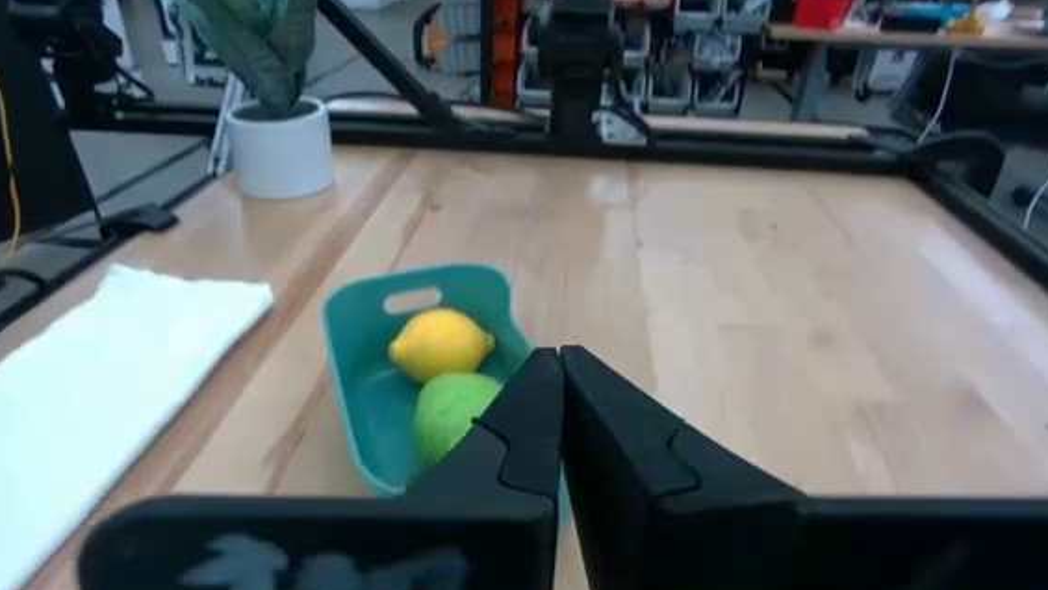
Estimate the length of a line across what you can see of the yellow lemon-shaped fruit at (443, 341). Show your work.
Physical span ≈ 4.5 cm
Endpoints: (414, 379), (465, 315)
Apparent span = √((465 - 414)² + (379 - 315)²) = 82 px
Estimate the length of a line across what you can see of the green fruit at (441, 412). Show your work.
Physical span ≈ 4.3 cm
Endpoints: (417, 442), (474, 374)
Apparent span = √((474 - 417)² + (442 - 374)²) = 89 px
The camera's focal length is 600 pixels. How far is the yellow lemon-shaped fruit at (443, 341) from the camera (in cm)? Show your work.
Depth = focal length × physical span / apparent span = 600 × 4.5 / 82 = 32.9 cm
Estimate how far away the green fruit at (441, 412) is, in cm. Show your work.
Depth = focal length × physical span / apparent span = 600 × 4.3 / 89 = 29.0 cm
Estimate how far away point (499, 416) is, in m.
0.075
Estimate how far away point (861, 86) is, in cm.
339.1
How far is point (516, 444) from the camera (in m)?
0.067
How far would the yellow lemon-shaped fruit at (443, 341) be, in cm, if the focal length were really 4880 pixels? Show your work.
Depth = focal length × physical span / apparent span = 4880 × 4.5 / 82 = 267.8 cm
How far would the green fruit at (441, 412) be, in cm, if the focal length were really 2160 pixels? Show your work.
Depth = focal length × physical span / apparent span = 2160 × 4.3 / 89 = 104.4 cm
